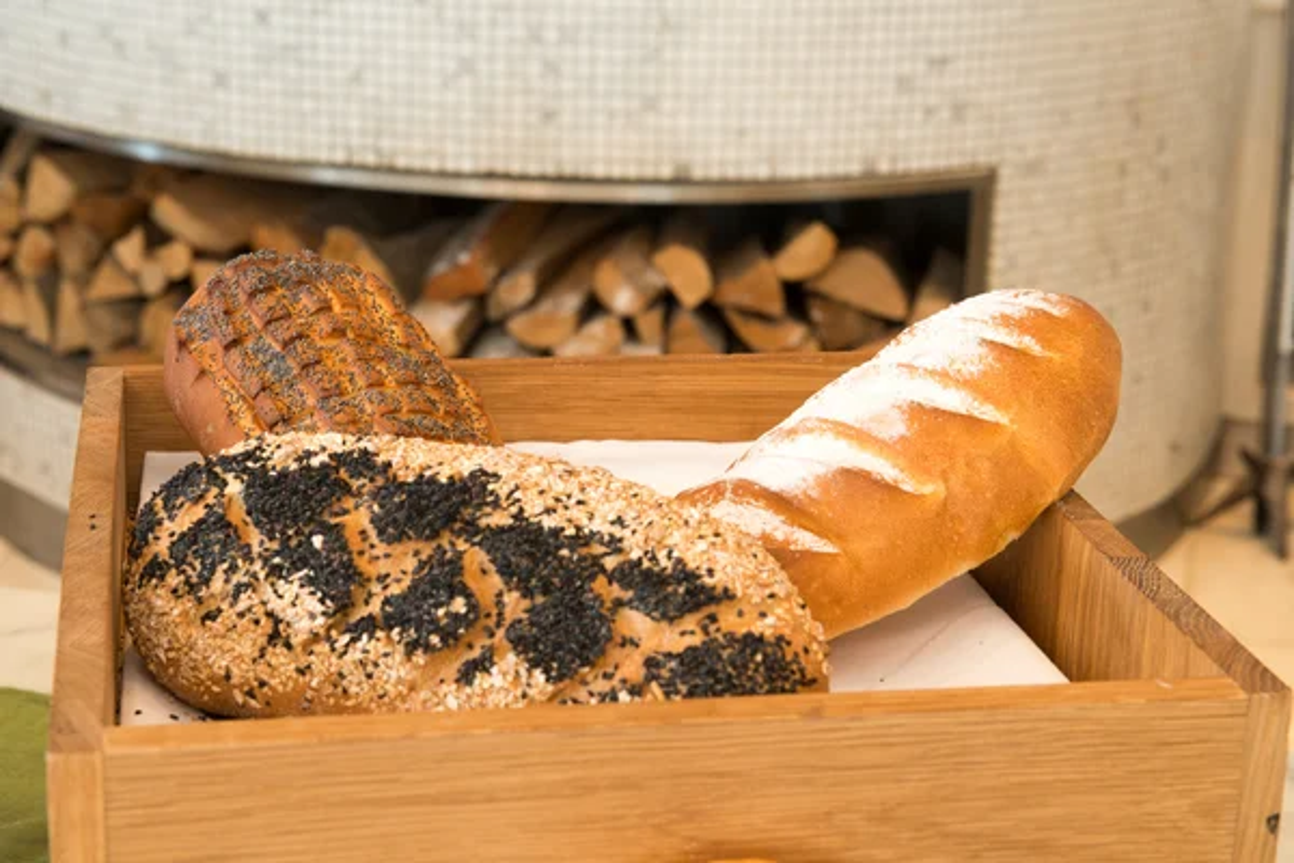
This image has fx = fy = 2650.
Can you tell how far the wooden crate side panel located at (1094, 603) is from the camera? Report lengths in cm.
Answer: about 124 cm
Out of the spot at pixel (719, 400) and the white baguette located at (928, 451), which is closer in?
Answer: the white baguette located at (928, 451)
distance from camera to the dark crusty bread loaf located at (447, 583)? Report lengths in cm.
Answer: about 112 cm
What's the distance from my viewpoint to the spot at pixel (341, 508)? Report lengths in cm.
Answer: about 116 cm
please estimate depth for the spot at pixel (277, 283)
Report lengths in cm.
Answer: about 135 cm
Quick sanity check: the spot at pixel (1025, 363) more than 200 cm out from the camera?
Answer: no
